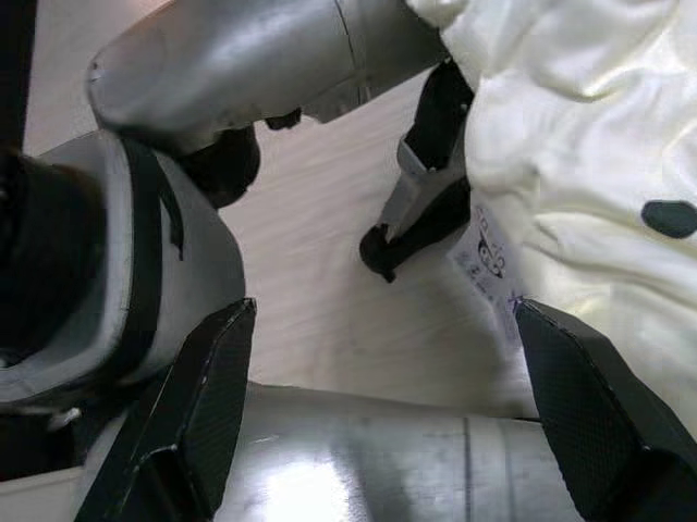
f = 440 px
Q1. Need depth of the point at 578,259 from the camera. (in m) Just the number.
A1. 0.150

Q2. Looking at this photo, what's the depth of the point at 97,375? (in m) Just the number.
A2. 0.127

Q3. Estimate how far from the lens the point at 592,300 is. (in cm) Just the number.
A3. 14.6

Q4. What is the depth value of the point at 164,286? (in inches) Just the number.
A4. 5.4

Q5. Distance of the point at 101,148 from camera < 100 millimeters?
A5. No

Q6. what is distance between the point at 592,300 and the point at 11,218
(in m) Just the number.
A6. 0.174

